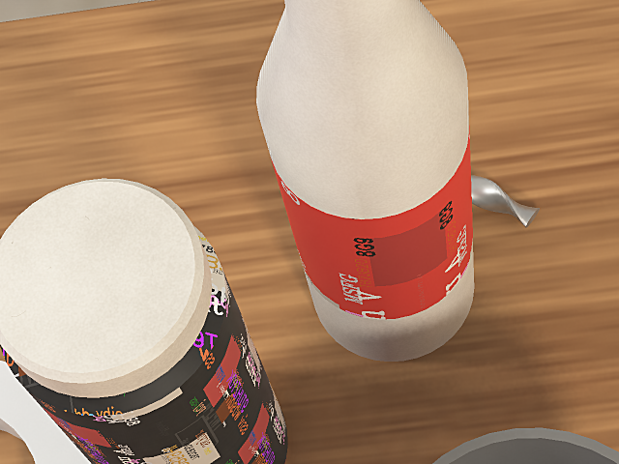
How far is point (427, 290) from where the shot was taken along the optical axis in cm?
45.5

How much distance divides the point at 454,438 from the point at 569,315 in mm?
62

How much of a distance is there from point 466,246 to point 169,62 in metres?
0.17

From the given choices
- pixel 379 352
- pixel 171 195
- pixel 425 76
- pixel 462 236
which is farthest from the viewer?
pixel 171 195

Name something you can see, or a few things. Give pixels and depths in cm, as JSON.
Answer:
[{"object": "jar", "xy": [132, 332], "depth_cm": 35.2}]

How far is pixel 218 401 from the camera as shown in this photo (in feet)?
1.29

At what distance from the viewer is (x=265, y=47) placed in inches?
22.45

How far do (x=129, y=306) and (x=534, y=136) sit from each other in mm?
232

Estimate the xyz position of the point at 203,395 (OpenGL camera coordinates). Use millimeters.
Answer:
(-29, -45, -381)

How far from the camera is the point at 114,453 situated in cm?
39.6

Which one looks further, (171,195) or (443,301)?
(171,195)

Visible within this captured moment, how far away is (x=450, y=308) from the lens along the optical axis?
1.580 ft

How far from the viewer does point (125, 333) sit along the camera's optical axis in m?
0.35

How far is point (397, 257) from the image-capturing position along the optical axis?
42.6 cm

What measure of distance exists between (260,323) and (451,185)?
13.3 cm

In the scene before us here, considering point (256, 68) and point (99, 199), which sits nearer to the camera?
point (99, 199)

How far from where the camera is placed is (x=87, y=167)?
21.85 inches

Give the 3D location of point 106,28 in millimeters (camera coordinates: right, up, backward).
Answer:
(-85, 85, -584)
